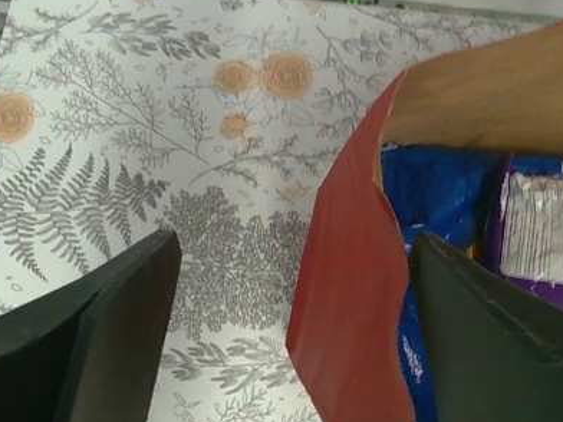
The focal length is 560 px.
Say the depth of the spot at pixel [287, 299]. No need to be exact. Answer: 39 cm.
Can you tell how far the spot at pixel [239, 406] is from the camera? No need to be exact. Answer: 39 cm.
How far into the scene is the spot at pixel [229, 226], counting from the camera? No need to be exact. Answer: 41 cm.
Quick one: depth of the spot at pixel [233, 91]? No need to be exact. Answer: 42 cm.
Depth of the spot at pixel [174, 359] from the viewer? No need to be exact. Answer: 39 cm.
